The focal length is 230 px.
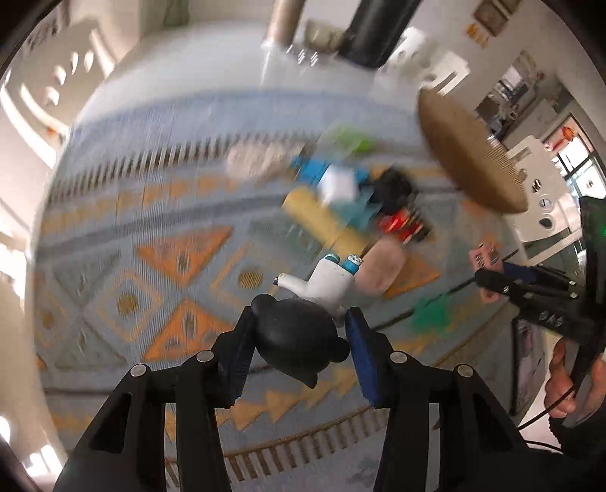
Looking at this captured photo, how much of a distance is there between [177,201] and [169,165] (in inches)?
1.87

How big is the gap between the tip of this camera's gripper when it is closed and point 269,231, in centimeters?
8.1

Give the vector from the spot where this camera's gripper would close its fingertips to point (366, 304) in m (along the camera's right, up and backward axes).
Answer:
(0.055, -0.009, -0.054)

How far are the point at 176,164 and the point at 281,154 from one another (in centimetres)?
10.6

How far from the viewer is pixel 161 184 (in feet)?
0.588

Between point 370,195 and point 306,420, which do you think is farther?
point 370,195

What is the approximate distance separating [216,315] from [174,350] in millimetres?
42

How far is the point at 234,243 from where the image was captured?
177mm

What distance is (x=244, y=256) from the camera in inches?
6.91

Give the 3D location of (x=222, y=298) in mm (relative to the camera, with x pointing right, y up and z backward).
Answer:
(-56, -33, -159)

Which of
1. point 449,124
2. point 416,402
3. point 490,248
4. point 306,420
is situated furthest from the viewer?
point 449,124

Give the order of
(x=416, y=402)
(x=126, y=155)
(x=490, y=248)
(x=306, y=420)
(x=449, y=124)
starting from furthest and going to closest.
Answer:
(x=449, y=124)
(x=126, y=155)
(x=490, y=248)
(x=306, y=420)
(x=416, y=402)

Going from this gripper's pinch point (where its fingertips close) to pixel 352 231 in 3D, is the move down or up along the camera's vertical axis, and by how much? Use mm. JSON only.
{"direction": "up", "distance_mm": 52}

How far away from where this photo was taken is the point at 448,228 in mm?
250

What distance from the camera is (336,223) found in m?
0.188

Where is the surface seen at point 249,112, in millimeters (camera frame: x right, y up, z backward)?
(-62, 170, -241)

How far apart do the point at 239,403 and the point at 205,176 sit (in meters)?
0.190

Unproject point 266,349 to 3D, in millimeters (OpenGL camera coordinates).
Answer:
(-14, -41, -90)

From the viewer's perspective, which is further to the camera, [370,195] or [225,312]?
[370,195]

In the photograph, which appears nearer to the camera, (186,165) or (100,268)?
(100,268)

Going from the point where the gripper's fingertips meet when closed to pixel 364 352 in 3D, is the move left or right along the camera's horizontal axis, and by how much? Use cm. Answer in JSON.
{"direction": "right", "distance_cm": 2.3}

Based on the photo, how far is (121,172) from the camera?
17.2 centimetres

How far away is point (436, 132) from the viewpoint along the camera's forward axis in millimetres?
225

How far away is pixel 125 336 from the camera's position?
128mm

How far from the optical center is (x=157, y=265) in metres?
0.154

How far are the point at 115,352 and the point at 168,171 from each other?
16.5 centimetres

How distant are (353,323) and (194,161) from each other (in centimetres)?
20.0
